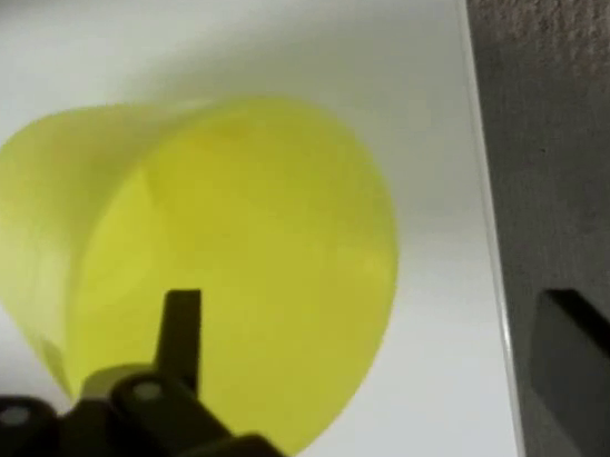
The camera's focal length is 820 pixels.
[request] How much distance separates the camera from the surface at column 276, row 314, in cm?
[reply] 18.8 centimetres
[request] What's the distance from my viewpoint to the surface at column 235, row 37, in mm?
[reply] 209 millimetres
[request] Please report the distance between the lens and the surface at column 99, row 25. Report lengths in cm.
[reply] 20.8 centimetres
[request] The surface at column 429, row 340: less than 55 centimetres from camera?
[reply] Yes
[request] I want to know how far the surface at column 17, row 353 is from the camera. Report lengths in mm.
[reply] 254 millimetres
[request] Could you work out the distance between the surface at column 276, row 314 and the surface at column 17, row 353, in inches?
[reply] 4.3 inches
